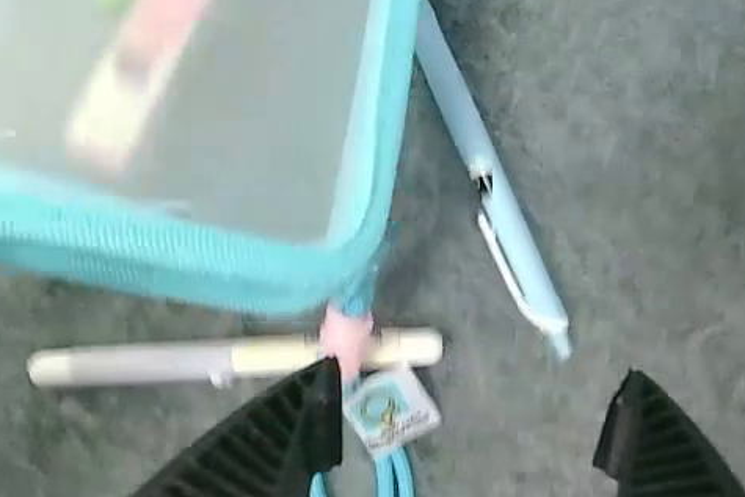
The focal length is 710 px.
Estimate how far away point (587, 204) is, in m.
0.250
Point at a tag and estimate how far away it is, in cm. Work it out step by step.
Position in the image: (389, 411)
Endpoints: (357, 432), (424, 388)
Span in pixels = sqrt((424 - 357)^2 + (432 - 388)^2) = 80 px
Actual span: about 2.9 cm
Distance from the camera = focal length * actual span / span in pixels = 710 * 2.9 / 80 = 25.7 cm
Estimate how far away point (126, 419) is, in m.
0.256
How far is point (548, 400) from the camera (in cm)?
26.0
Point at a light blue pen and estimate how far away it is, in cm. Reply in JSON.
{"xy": [515, 254], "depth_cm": 24.3}
